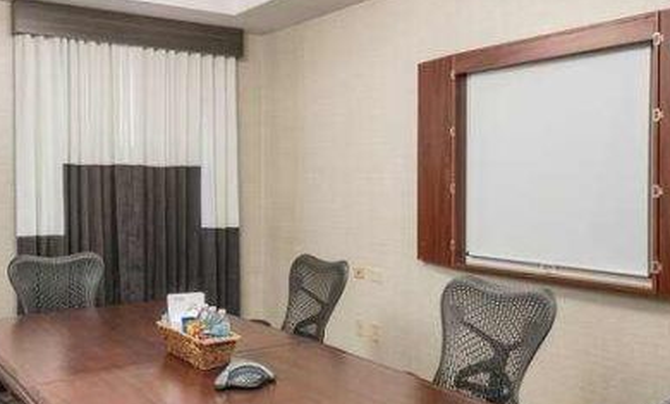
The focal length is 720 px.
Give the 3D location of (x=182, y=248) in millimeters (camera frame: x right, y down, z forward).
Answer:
(-1099, 335, 5185)

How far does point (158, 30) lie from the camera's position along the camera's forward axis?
500 cm

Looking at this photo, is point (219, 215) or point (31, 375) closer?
point (31, 375)

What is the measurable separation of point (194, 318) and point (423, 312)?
189cm

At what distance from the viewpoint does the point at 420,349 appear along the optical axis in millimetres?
4231

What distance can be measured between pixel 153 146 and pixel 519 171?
2.64m

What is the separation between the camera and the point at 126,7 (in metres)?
4.74

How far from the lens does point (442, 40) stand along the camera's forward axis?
4.07 metres

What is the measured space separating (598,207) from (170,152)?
119 inches

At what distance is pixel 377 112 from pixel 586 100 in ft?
4.96

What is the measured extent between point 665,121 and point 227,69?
10.9 ft

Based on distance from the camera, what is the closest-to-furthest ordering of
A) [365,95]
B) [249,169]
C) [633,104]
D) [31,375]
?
[31,375] → [633,104] → [365,95] → [249,169]

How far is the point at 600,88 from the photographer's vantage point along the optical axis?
10.7 ft

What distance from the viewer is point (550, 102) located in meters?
3.48

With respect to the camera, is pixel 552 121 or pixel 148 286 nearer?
pixel 552 121

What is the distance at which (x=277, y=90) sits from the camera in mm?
5504

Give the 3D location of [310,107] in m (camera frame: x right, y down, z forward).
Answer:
(-0.18, -0.67, 5.13)

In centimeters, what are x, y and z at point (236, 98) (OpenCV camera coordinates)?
(-75, -78, 546)

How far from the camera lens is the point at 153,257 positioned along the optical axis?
5055 mm

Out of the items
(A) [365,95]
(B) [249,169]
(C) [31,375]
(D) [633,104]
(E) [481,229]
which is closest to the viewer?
(C) [31,375]

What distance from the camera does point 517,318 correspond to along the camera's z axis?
8.37 ft

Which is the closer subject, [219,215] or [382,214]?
[382,214]

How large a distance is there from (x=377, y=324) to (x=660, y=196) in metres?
2.03
